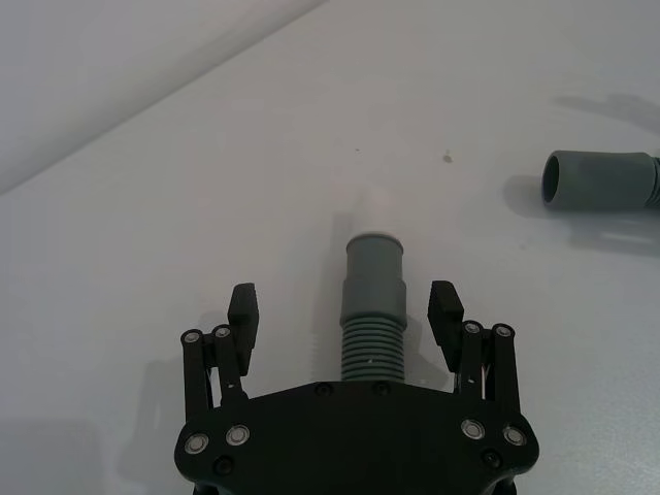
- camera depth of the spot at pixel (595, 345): 17 centimeters
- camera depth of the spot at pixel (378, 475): 8 centimeters
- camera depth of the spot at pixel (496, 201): 21 centimeters
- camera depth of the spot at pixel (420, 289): 19 centimeters
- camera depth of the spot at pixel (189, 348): 14 centimeters
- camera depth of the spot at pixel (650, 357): 17 centimeters
